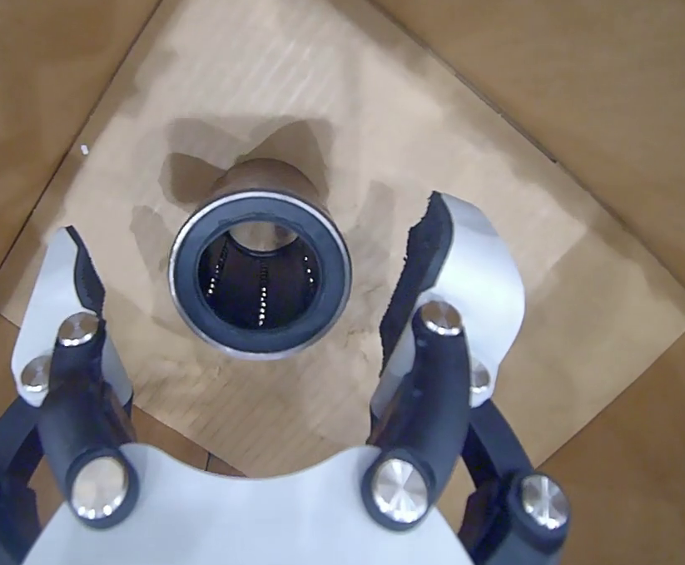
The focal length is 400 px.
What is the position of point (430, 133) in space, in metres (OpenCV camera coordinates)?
(0.036, -0.061, 0.165)

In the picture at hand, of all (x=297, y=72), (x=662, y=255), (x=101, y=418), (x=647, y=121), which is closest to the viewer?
(x=101, y=418)

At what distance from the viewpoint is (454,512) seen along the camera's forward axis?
242 millimetres

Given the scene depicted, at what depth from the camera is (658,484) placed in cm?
20.1

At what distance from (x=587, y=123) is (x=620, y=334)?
127 millimetres

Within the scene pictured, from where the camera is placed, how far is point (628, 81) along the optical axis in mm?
96

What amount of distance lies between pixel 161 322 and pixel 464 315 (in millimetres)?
145

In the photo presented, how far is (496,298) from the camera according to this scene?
0.095 metres

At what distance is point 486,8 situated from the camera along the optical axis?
0.103 m

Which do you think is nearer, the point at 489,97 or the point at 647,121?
the point at 647,121

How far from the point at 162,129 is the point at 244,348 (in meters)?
0.100

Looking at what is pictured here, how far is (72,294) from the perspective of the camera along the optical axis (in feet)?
0.268

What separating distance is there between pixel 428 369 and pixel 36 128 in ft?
0.463

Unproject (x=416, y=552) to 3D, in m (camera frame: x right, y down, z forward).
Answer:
(0.010, 0.037, 0.061)

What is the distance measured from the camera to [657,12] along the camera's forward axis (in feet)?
0.232

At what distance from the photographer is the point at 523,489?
8.4 centimetres

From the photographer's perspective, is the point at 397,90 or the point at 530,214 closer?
the point at 397,90

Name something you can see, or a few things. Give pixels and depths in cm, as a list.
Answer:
- metal cylinder (260, 339): 11.6 cm
